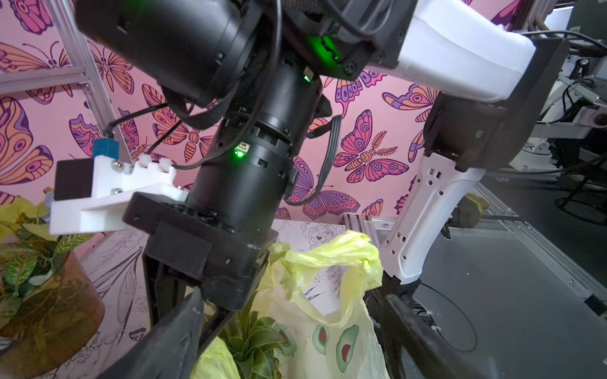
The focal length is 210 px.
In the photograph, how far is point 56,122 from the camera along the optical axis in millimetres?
521

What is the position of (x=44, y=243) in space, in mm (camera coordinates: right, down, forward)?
(-377, 83, 321)

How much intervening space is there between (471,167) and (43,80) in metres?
0.818

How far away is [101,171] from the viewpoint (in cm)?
13.3

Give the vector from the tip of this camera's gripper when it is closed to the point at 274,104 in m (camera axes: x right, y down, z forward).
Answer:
(-0.011, -0.096, 0.031)

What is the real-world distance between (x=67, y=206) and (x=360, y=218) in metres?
0.691

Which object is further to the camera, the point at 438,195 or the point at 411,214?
the point at 411,214

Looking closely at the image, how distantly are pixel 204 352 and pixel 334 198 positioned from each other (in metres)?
0.582

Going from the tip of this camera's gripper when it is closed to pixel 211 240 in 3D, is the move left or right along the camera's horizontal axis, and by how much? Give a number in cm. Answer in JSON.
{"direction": "left", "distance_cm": 3.6}

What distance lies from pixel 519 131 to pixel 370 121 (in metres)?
0.341

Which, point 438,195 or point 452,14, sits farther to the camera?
point 438,195

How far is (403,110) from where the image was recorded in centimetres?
53.8

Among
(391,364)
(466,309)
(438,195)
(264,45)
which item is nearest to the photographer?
(391,364)

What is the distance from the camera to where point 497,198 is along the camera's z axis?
81.5 centimetres

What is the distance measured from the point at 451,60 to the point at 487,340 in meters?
0.523

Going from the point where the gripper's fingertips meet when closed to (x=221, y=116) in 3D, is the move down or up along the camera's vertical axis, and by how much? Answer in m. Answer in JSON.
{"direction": "up", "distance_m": 0.090}

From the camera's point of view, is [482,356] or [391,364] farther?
[482,356]

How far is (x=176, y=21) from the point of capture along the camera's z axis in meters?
0.090

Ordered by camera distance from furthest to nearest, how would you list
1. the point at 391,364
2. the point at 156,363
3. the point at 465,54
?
1. the point at 465,54
2. the point at 391,364
3. the point at 156,363

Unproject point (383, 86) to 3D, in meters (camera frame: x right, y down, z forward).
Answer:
(0.217, -0.226, 0.516)

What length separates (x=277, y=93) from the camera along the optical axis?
127mm

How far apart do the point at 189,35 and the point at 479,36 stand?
0.728ft

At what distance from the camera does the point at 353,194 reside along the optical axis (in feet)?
2.233

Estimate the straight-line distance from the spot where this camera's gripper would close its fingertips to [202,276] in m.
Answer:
0.043

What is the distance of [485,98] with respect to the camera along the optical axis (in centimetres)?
22.0

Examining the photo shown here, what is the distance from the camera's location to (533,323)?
0.448 metres

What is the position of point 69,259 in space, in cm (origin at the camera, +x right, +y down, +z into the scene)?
(-39.1, 12.1, 37.1)
